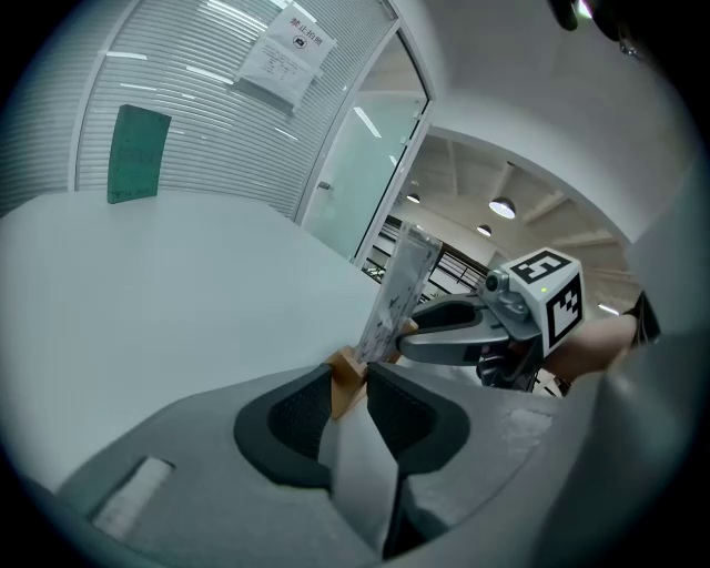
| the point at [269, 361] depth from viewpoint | 5.5 inches |
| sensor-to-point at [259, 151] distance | 23.8 inches |
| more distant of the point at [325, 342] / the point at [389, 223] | The point at [389, 223] |
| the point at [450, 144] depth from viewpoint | 119.0 inches |
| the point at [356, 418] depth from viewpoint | 4.8 inches |
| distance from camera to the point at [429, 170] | 171.9 inches |
